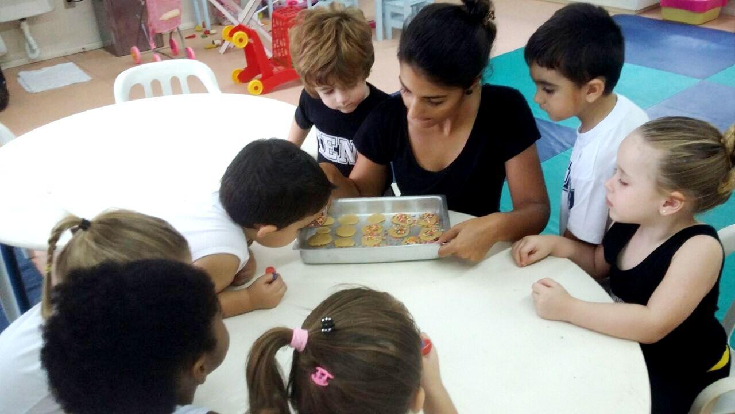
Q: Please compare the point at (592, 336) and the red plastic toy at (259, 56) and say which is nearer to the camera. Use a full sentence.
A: Between the point at (592, 336) and the red plastic toy at (259, 56), the one closer to the camera is the point at (592, 336).
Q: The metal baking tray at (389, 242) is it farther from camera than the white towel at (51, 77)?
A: no
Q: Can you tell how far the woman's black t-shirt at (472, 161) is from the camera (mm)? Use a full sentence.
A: Relative to the camera, the woman's black t-shirt at (472, 161) sits at a depth of 1677 millimetres.
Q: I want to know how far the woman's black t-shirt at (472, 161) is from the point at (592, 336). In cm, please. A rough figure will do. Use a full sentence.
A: The direct distance between the woman's black t-shirt at (472, 161) and the point at (592, 336) works out to 51 centimetres.
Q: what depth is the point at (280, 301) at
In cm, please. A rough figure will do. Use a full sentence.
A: The point at (280, 301) appears at a camera distance of 142 centimetres.
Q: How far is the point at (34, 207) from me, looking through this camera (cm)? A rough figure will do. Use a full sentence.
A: The camera is separated from the point at (34, 207) by 170 centimetres.
